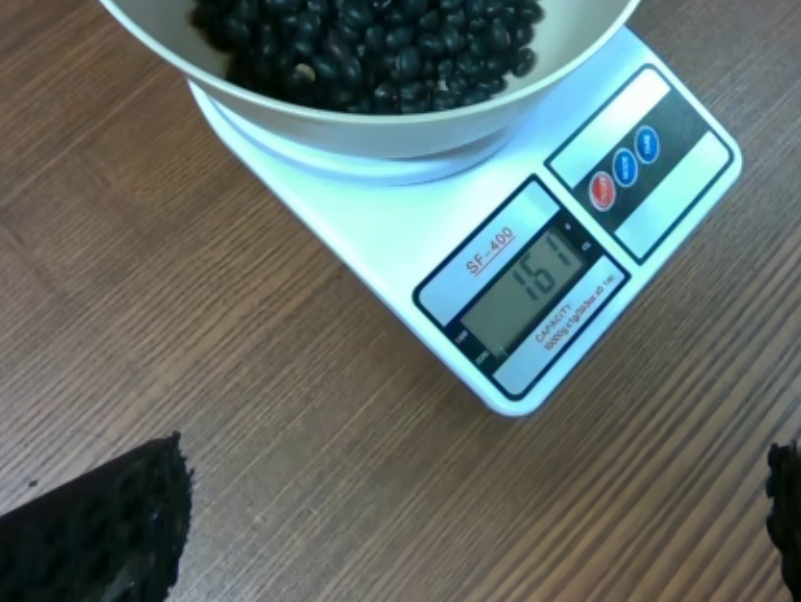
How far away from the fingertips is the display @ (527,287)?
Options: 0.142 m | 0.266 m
0.142 m
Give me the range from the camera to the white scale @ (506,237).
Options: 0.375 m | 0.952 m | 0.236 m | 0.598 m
0.236 m
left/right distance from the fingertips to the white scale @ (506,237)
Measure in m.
0.005 m to the right
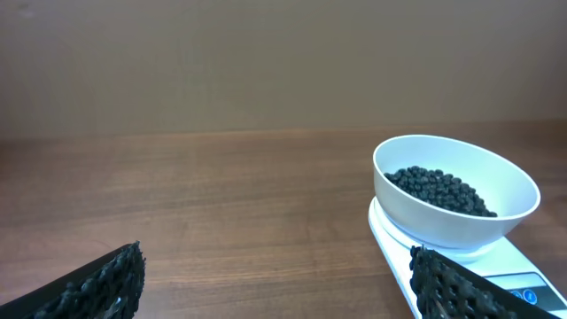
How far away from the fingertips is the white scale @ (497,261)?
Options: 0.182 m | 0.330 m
0.330 m
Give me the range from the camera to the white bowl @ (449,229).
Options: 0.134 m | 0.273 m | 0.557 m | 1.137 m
0.273 m
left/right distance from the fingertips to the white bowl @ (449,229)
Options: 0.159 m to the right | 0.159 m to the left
0.159 m to the right
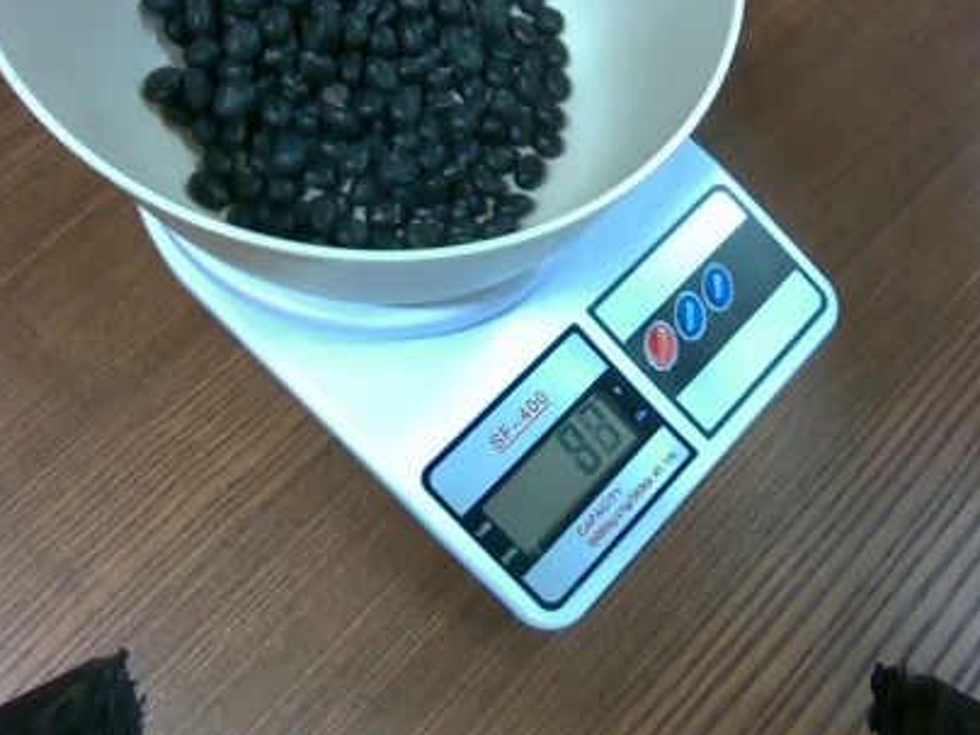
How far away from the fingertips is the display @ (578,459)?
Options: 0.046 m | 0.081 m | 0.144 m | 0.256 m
0.144 m
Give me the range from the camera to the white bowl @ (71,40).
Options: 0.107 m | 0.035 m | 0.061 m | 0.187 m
0.187 m
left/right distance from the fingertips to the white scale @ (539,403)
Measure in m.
0.005 m to the right
